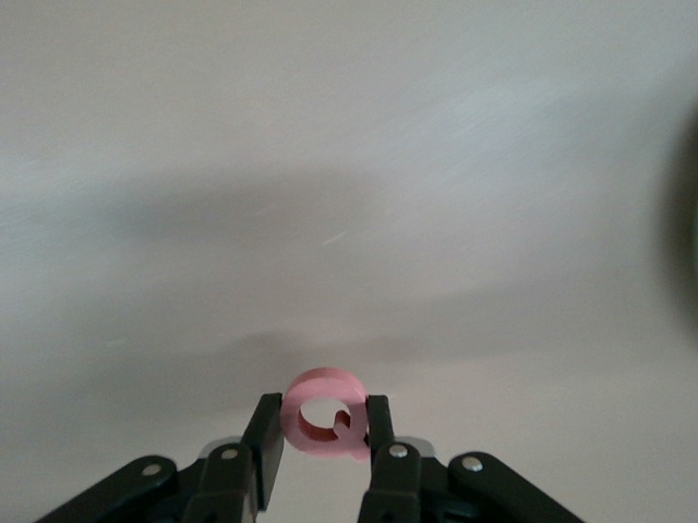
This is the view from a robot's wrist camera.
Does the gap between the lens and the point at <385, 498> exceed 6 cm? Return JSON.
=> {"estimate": true}
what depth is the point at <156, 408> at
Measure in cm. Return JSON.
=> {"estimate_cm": 22.4}
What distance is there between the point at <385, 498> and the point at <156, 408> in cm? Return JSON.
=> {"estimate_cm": 17.6}
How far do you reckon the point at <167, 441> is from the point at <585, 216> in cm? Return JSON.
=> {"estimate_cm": 25.1}
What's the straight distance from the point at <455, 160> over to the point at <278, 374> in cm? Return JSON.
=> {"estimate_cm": 14.1}
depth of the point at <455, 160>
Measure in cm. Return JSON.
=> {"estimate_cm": 20.5}
